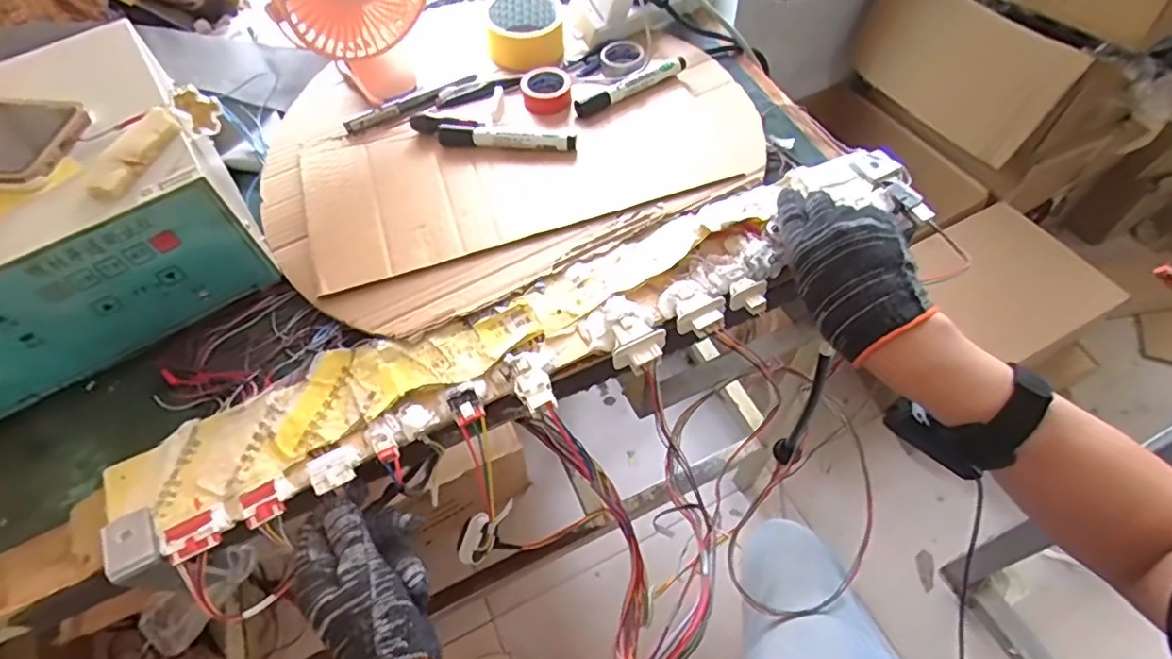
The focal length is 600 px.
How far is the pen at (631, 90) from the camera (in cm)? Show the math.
Edge pixels: (576, 112), (686, 61)
Physical size across the line of sight ≈ 12.4 cm
Size in the image = √((686 - 576)² + (112 - 61)²) = 121 px
Distance from the camera = focal length × physical size / size in the image = 600 × 12.4 / 121 = 61.5 cm
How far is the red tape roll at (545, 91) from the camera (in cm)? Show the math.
Edge pixels: (520, 86), (571, 86)
Physical size across the line of sight ≈ 5.3 cm
Size in the image = 571 - 520 = 51 px
Distance from the camera = focal length × physical size / size in the image = 600 × 5.3 / 51 = 62.4 cm
